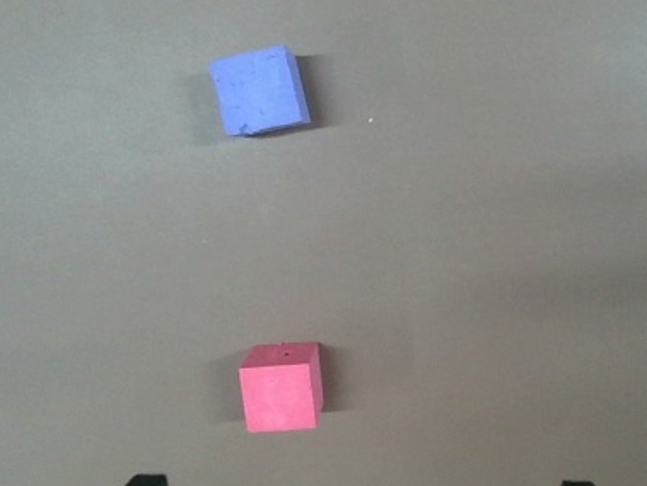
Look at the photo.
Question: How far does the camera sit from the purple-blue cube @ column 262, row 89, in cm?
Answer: Roughly 52.9 cm.

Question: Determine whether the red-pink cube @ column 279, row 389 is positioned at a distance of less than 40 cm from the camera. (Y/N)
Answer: N.

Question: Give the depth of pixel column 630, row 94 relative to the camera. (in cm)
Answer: Roughly 55.2 cm.

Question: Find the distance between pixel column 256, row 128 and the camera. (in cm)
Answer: Roughly 53.5 cm.

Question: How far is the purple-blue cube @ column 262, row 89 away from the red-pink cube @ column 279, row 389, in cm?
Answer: Roughly 24.7 cm.

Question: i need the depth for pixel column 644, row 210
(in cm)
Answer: Roughly 56.4 cm.

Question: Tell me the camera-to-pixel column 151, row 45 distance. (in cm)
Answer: Roughly 59.1 cm.

